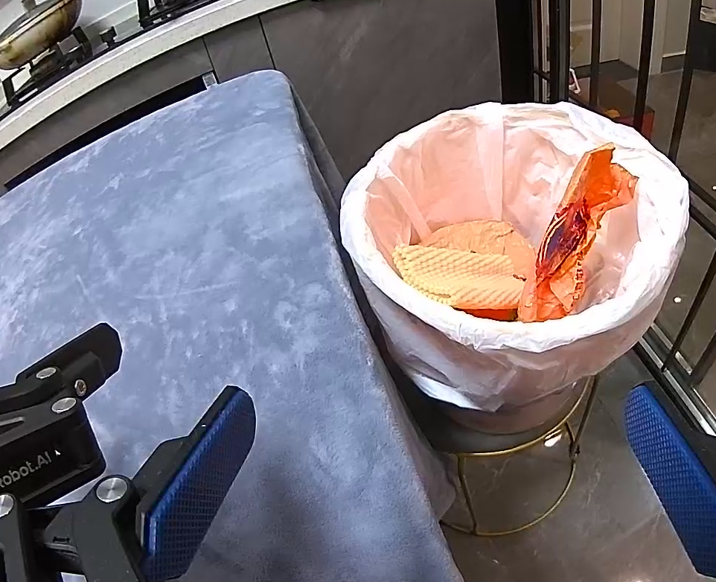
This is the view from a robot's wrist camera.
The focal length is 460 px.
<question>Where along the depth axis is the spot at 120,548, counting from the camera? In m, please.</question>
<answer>around 0.060 meters</answer>
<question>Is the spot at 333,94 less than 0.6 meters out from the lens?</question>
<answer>no</answer>
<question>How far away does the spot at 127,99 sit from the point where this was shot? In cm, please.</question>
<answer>around 81.5 centimeters</answer>
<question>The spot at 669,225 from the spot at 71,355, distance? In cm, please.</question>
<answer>around 33.8 centimeters</answer>
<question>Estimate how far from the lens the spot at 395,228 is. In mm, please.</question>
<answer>around 391 millimeters</answer>
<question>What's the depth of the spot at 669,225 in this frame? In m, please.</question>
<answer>around 0.260 meters</answer>
